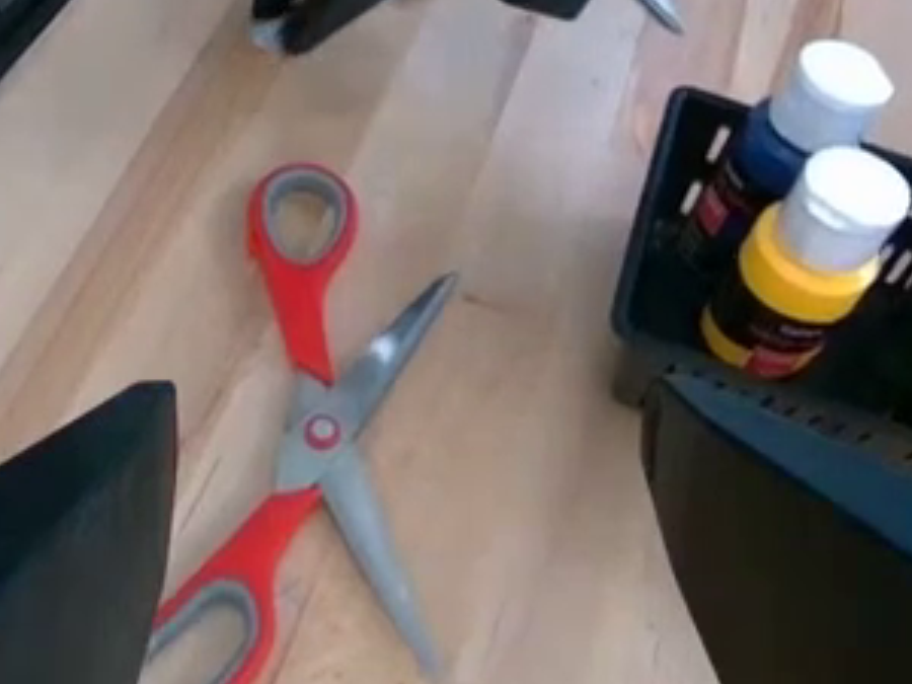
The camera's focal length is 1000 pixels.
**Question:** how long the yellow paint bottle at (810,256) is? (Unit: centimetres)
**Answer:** about 7.0 centimetres

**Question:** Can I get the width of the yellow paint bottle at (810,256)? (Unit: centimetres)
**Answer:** about 3.2 centimetres

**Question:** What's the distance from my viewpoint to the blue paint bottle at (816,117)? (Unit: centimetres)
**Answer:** about 27.6 centimetres

